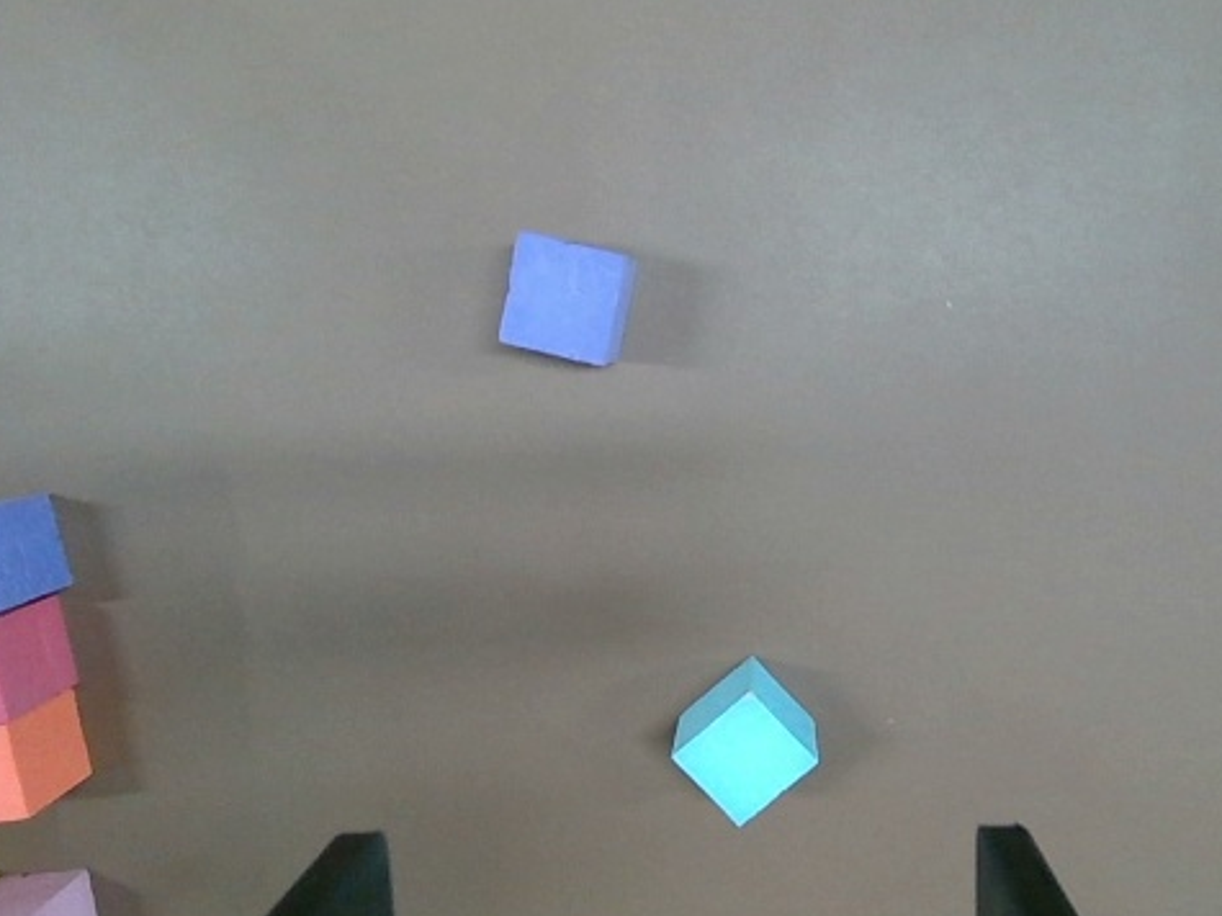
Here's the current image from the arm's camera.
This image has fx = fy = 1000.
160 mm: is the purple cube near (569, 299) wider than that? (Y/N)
N.

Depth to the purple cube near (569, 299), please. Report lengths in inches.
The depth is 20.6 in.

